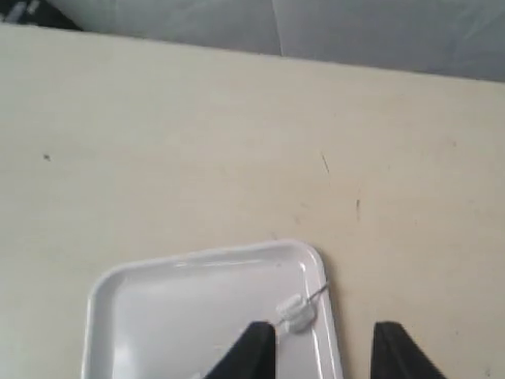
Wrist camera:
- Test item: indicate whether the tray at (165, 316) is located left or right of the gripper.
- Left.
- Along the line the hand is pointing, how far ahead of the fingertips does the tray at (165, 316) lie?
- Approximately 0.273 metres.
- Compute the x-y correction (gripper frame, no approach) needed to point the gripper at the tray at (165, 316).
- 0.132 metres left, then 0.151 metres down.
